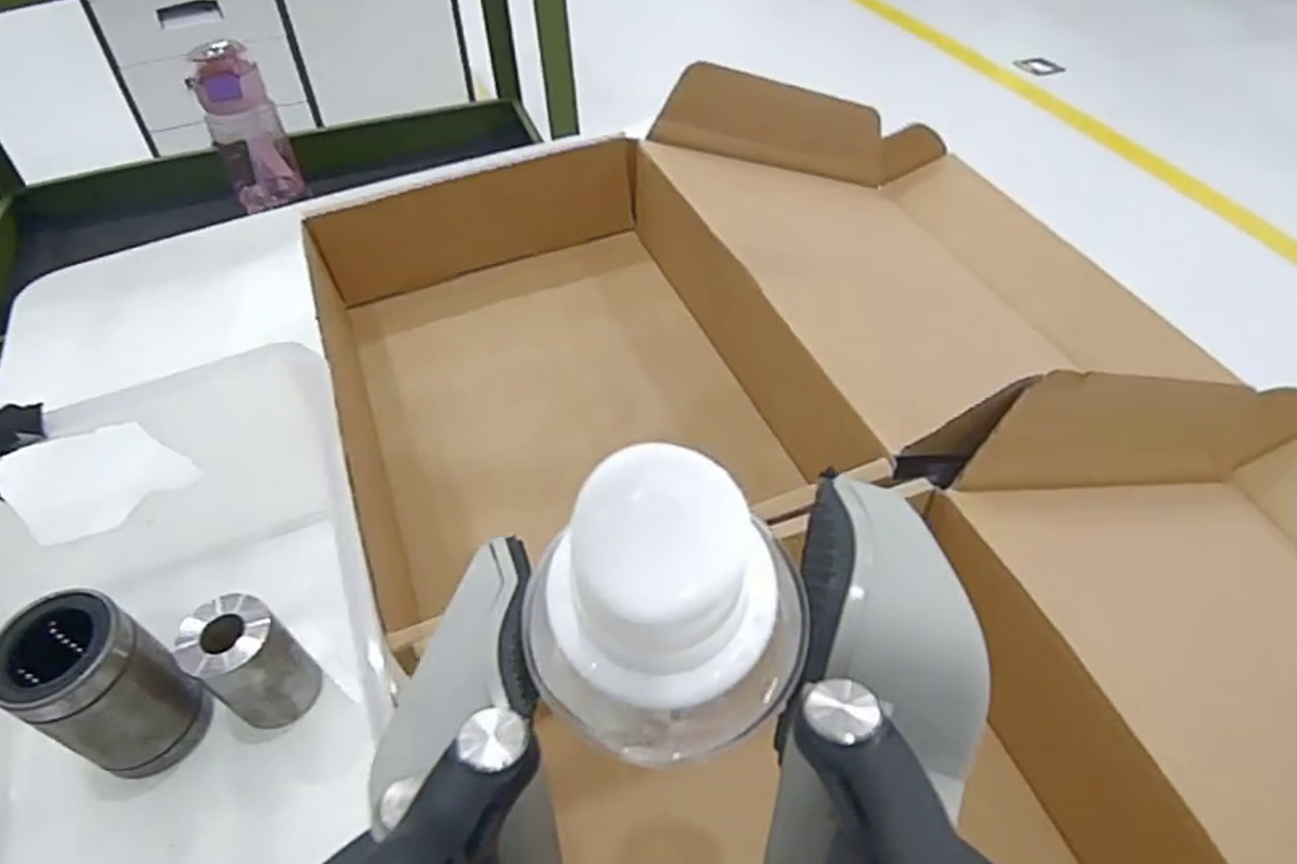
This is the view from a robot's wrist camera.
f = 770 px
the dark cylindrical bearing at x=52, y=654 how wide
Just about 5.3 centimetres.
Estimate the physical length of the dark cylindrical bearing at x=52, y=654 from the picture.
8.3 centimetres or so.
